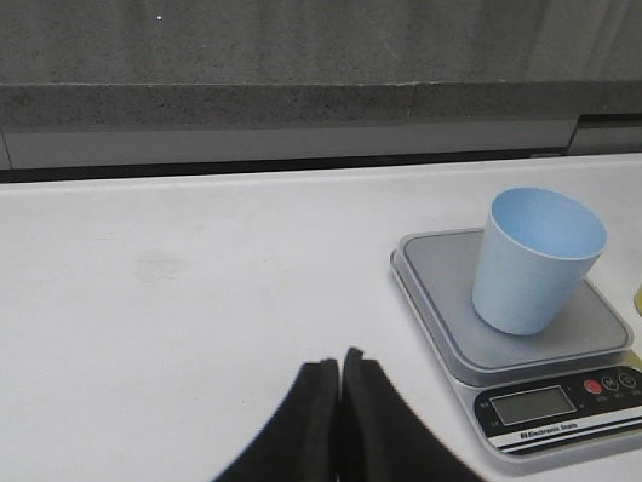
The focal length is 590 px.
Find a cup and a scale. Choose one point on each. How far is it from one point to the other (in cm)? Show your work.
Cup: at (544, 240), depth ≈ 42.1 cm
Scale: at (565, 391), depth ≈ 40.3 cm
Offset across the image ≈ 10.3 cm
Depth offset = 42.1 - 40.3 = 1.8 cm
Straight-line distance = sqrt(offset across the image^2 + depth offset^2) = sqrt(10.3^2 + 1.8^2) = 10.5 cm
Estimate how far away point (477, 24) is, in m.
0.73
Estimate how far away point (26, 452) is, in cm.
35.2
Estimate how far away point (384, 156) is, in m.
0.65
